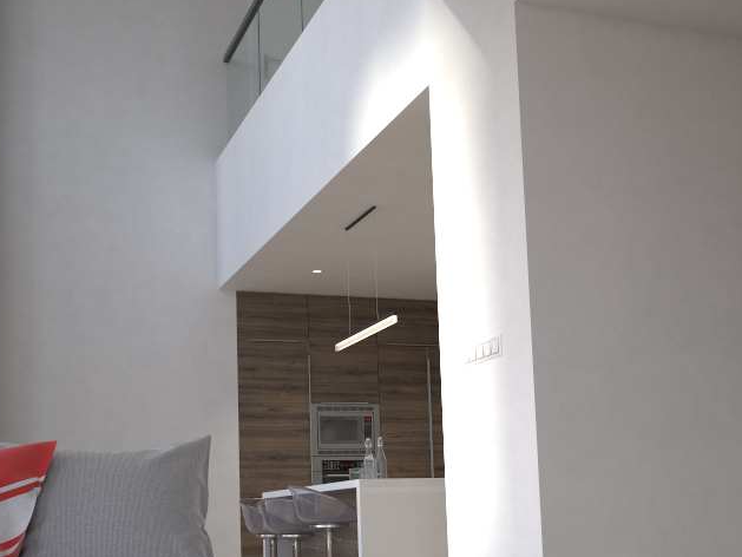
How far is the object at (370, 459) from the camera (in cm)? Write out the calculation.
Opposite edges: (367, 438), (367, 478)
Physical span ≈ 23.1 cm
Span in pixels = 478 − 438 = 40 px
Focal length ≈ 1050 px
Depth = focal length × physical span / span in pixels = 1050 × 23.1 / 40 = 606.4 cm
